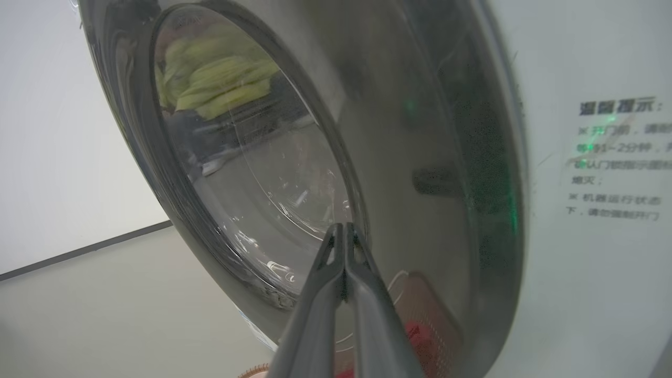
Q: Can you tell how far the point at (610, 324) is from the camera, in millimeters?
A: 94
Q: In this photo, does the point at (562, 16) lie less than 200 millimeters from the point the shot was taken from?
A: Yes
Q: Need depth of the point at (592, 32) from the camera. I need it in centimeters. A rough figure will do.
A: 7
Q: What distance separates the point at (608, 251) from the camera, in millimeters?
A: 85
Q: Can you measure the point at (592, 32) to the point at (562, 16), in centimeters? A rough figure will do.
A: 1
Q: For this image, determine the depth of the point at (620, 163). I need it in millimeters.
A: 73
